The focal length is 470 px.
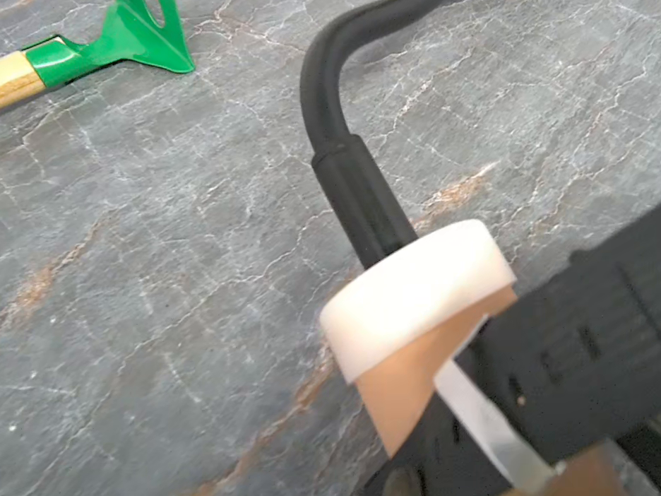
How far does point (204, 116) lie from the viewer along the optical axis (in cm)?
23.3

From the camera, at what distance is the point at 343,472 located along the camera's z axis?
0.153 m

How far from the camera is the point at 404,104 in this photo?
0.222 m

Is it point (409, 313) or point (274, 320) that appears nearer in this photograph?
point (409, 313)

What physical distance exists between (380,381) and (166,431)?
98 mm

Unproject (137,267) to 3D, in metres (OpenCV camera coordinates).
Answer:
(-0.072, 0.006, 0.200)

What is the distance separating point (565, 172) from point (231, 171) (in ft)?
0.475

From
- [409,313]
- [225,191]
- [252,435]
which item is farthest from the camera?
[225,191]

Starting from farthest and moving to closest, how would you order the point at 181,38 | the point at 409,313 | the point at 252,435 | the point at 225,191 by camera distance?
1. the point at 181,38
2. the point at 225,191
3. the point at 252,435
4. the point at 409,313

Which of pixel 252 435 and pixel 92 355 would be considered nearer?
pixel 252 435

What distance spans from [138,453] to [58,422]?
0.098 ft

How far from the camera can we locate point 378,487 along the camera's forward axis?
0.111 m

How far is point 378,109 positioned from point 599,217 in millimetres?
109

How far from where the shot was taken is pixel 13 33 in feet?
0.912

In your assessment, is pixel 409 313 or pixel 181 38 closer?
pixel 409 313

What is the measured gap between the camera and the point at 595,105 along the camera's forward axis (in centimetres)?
20.7

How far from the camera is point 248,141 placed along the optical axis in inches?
8.77

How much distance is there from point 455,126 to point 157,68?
0.495 feet

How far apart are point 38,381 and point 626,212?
0.226 meters

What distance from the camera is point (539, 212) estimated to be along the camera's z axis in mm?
185

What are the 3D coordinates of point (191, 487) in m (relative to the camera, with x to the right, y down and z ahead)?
(-0.041, 0.068, 0.159)

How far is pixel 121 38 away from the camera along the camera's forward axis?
255 mm

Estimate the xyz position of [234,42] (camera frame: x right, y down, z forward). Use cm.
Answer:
(-4.8, -10.0, 25.5)
